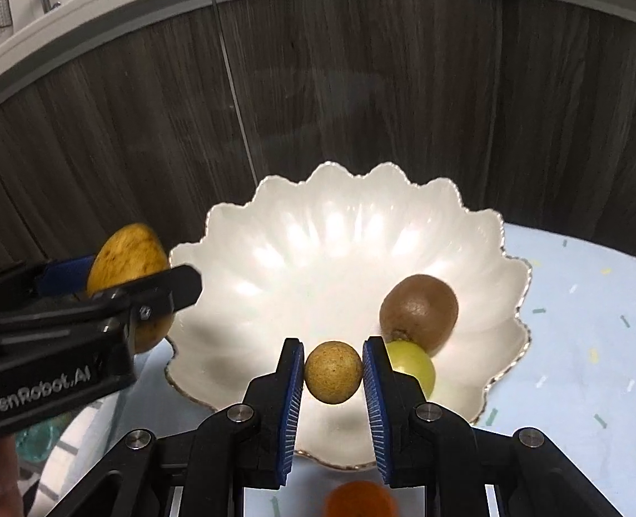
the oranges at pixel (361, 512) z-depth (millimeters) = 155
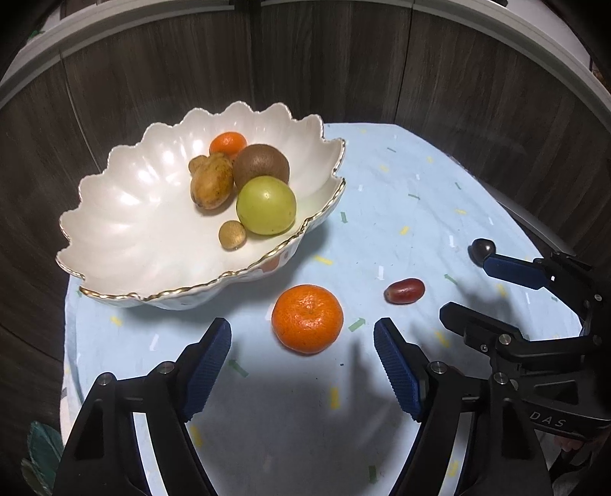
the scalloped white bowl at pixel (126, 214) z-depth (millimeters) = 209
